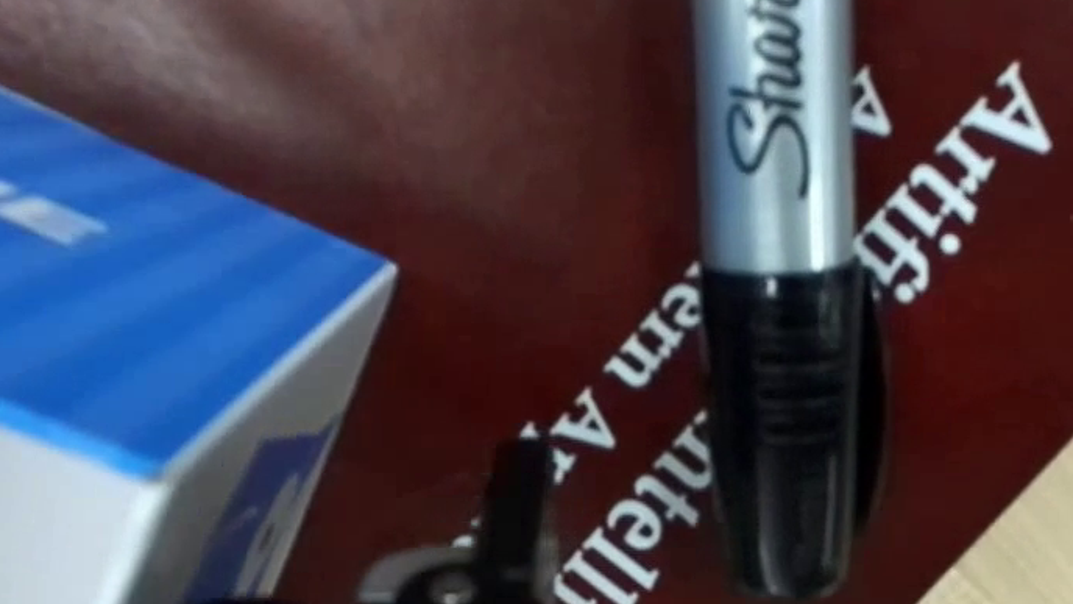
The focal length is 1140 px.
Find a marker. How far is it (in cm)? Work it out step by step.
Pixel: (780, 514)
Edges: (703, 200), (854, 196)
Span in pixels = √((854 - 703)² + (200 - 196)²) = 151 px
Actual span ≈ 2.0 cm
Depth = focal length · actual span / span in pixels = 1140 · 2.0 / 151 = 15.1 cm
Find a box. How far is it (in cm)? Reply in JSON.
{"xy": [11, 347], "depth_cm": 8.9}
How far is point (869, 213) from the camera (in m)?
0.17
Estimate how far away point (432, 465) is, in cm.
17.9
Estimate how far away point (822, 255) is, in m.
0.15
